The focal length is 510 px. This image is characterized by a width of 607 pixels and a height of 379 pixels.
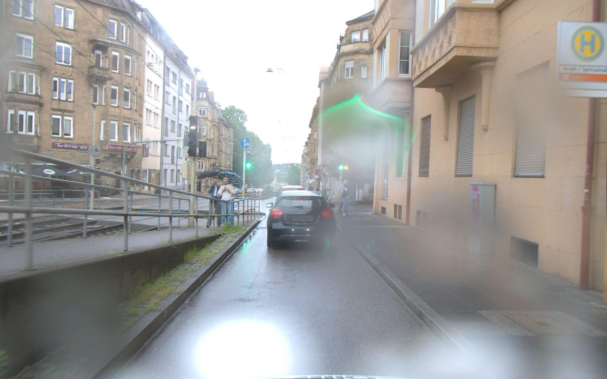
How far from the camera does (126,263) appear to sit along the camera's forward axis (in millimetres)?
5910

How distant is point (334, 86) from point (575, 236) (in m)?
55.4

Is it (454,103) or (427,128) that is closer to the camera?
(454,103)

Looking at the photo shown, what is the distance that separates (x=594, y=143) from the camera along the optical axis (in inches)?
291

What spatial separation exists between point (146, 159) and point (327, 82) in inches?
1035

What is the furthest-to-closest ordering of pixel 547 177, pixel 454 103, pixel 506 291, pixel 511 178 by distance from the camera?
pixel 454 103 → pixel 511 178 → pixel 547 177 → pixel 506 291

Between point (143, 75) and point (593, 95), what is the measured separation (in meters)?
60.5

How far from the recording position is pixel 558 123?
8651 millimetres

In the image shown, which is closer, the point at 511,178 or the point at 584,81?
the point at 584,81

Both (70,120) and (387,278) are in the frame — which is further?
(70,120)

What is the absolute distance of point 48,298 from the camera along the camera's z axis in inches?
158

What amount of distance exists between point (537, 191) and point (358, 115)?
43947 mm

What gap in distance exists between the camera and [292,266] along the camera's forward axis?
9.96m

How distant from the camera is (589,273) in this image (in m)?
7.43

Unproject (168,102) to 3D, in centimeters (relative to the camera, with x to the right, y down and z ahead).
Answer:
(-2011, -1140, 7305)

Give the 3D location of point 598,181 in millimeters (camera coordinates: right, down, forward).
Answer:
(4217, -72, 7423)

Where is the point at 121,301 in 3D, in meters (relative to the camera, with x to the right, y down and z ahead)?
(-2.12, 1.24, 5.77)

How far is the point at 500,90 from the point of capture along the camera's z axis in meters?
11.1

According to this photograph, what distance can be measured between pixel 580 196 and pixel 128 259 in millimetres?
6649

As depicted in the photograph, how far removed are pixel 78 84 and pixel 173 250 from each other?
1911 inches

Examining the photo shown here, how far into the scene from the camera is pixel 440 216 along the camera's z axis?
50.8 feet

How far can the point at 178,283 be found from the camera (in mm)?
7163

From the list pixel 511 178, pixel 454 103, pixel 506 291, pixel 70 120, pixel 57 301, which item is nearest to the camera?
pixel 57 301
